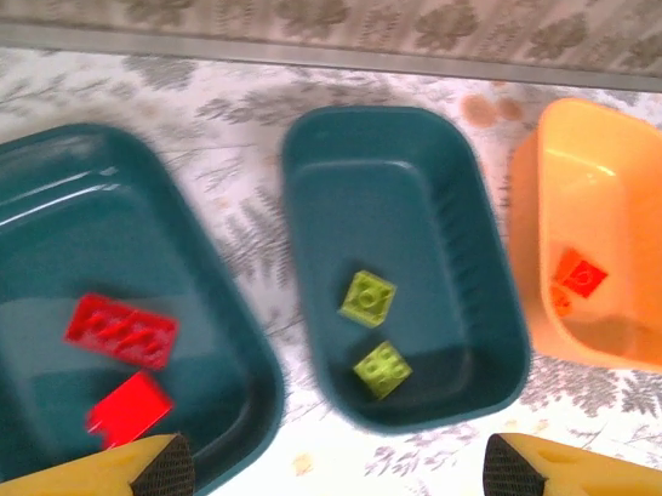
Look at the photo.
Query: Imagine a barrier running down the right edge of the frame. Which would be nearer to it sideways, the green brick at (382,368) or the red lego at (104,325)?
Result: The green brick
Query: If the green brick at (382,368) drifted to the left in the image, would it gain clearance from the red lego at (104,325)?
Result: No
